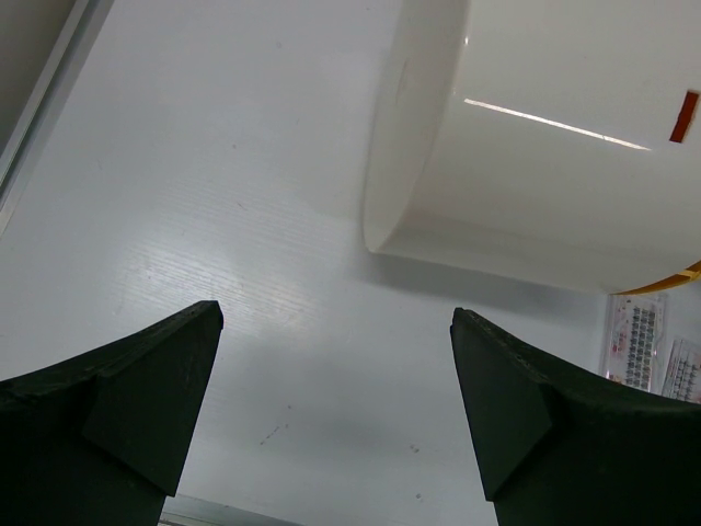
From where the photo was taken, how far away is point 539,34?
17.6cm

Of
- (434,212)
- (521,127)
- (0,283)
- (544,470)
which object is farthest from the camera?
(0,283)

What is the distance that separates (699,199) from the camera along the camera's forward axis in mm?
197

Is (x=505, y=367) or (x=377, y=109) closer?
(x=505, y=367)

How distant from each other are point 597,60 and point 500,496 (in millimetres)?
175

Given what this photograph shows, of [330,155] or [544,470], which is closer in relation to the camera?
[544,470]

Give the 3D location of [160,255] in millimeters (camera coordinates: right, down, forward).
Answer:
(-165, -10, 372)

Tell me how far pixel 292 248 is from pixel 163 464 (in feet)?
0.967

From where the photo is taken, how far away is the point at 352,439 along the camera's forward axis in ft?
1.228

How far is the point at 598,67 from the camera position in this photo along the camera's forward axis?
0.588ft

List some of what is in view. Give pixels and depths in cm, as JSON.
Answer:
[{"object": "cream cylindrical box", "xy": [526, 143], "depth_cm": 19.0}]

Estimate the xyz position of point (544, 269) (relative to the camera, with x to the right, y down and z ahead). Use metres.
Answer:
(0.115, 0.001, 0.253)

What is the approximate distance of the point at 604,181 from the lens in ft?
0.644

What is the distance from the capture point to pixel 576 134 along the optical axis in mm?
187

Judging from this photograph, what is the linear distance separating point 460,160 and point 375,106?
0.848 feet

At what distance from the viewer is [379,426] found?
14.97 inches

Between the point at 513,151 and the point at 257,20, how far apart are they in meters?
0.344

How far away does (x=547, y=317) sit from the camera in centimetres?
42.5
